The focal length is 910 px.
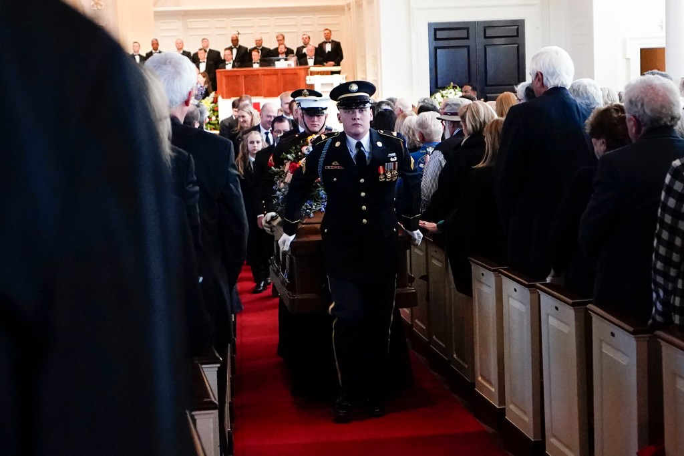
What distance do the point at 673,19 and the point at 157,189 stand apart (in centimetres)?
1402

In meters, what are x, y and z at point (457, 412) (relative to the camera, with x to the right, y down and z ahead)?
(0.70, 1.12, 5.52)

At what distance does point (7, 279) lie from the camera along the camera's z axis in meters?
0.53

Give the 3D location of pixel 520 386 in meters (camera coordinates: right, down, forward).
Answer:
(0.90, 0.79, 4.59)

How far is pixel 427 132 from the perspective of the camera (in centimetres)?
666

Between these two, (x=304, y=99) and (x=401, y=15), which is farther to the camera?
(x=401, y=15)

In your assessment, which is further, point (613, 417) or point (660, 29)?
point (660, 29)

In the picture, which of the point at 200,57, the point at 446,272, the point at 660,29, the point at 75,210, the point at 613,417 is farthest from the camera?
the point at 200,57

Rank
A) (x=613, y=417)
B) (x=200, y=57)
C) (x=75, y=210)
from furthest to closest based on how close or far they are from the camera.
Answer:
(x=200, y=57)
(x=613, y=417)
(x=75, y=210)

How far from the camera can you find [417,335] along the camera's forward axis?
6.97 m

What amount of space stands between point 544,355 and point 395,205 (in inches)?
65.1

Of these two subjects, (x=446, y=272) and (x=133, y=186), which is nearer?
(x=133, y=186)

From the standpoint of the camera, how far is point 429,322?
655cm

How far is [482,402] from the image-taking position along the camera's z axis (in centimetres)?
521

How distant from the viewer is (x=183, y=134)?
3984 millimetres

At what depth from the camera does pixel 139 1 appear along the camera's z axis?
44.9 feet

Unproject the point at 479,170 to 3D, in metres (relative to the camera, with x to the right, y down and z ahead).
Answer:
(0.79, -0.33, 5.23)

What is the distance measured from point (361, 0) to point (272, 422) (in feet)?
58.2

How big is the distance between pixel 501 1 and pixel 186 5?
31.9ft

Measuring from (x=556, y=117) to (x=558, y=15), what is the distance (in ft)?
50.2

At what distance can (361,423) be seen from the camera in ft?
17.9

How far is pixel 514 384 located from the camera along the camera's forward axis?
4676 millimetres

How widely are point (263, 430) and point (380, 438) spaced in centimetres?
71
